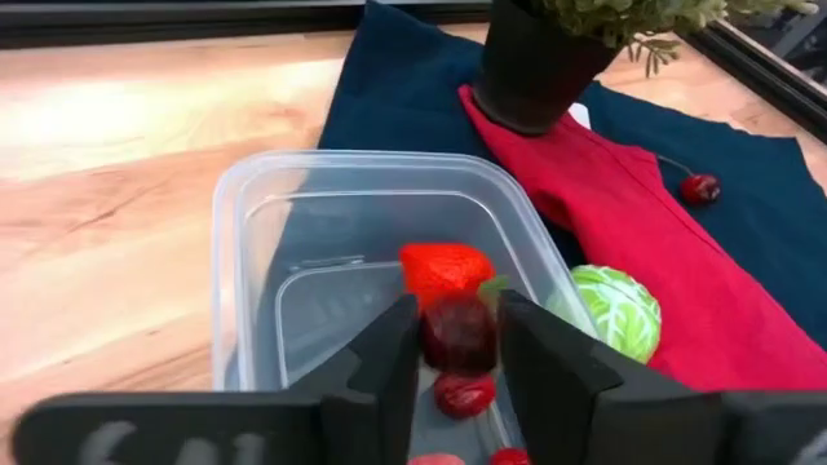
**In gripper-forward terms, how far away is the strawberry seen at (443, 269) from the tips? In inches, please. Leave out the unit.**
1.9

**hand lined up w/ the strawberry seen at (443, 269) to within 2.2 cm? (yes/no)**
yes

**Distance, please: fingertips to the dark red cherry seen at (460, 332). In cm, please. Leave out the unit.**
1.1

